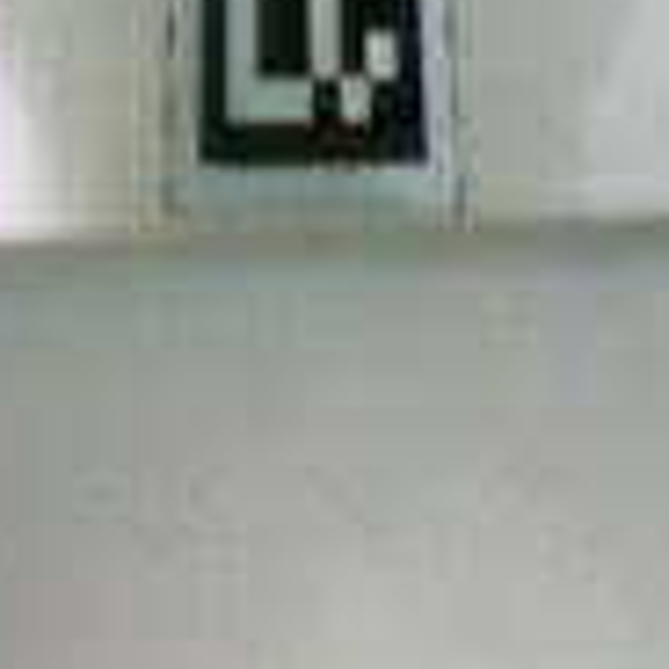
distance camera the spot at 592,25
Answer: 11.4 centimeters
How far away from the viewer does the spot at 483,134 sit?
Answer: 11.2 centimeters
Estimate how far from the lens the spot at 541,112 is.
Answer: 11.4 centimeters
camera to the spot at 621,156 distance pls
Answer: 11.6 centimeters
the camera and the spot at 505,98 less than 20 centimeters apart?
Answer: yes
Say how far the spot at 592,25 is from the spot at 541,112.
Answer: 0.7 centimeters
